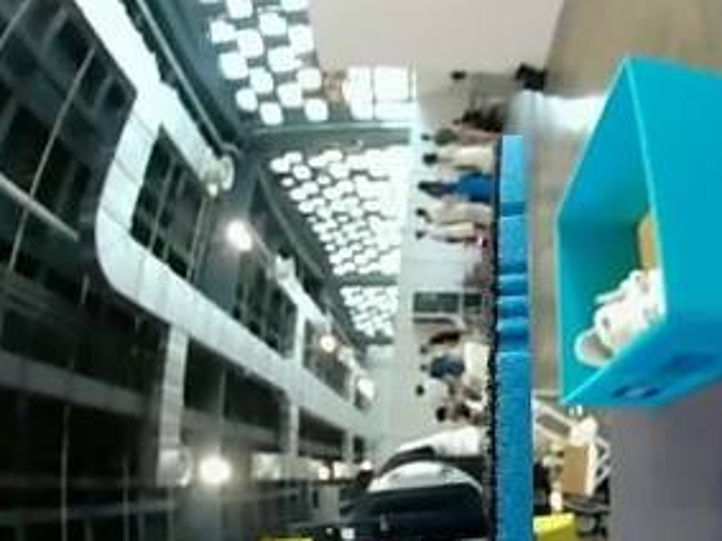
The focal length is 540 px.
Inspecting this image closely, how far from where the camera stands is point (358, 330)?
25.681 feet

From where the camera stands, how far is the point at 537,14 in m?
5.307

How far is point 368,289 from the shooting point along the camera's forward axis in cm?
780.5

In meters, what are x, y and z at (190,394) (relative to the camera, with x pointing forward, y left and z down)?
(6.980, 2.382, 1.512)

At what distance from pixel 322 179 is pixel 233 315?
226.0cm

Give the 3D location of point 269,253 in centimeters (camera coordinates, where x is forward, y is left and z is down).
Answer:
(802.7, 137.8, -29.0)

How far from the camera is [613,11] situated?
11.187ft

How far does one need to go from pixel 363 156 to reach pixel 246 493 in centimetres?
497.3

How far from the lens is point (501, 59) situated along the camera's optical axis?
5.991 m

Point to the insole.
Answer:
[508,435]

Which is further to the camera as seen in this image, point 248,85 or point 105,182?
point 248,85

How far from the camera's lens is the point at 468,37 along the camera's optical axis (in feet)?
19.006

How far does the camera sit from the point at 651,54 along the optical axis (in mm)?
2648

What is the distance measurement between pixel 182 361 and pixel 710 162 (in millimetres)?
6788

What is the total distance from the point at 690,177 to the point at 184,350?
684.2 centimetres

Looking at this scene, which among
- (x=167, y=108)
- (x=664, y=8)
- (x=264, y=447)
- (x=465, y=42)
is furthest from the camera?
(x=264, y=447)

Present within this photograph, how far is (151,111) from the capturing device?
6107 millimetres

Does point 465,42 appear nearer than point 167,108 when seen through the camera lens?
Yes
